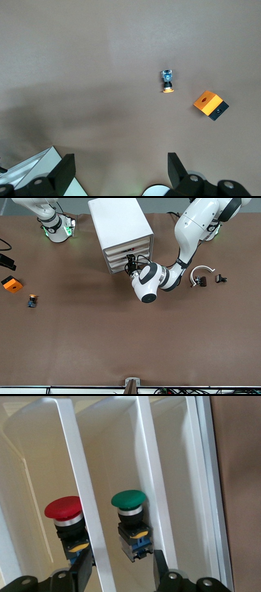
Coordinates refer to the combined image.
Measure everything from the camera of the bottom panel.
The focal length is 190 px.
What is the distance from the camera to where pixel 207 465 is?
21.3cm

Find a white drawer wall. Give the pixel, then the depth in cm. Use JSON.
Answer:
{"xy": [89, 508], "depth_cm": 15.7}

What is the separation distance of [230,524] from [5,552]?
226mm

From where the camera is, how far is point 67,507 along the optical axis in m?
0.171

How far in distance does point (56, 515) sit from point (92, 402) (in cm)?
11.4

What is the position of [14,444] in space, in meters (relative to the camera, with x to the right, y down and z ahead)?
(-0.155, -0.067, 0.250)

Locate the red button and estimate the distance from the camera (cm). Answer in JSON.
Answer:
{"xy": [65, 517], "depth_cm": 16.9}

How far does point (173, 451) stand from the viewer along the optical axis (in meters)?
0.244

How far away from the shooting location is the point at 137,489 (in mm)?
216

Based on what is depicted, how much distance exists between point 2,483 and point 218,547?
0.232 m

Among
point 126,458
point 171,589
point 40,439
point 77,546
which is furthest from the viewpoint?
point 40,439

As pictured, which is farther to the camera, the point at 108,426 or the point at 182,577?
the point at 108,426

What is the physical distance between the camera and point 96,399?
177 mm

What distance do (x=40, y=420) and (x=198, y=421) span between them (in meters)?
0.168

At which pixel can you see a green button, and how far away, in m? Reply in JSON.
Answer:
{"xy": [131, 520], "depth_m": 0.205}

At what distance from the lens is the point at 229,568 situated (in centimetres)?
22.8

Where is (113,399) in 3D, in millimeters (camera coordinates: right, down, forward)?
(-15, -87, 171)

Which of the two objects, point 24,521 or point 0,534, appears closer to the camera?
point 0,534

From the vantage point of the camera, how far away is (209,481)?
0.216 m

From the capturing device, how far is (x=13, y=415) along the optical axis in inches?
6.46
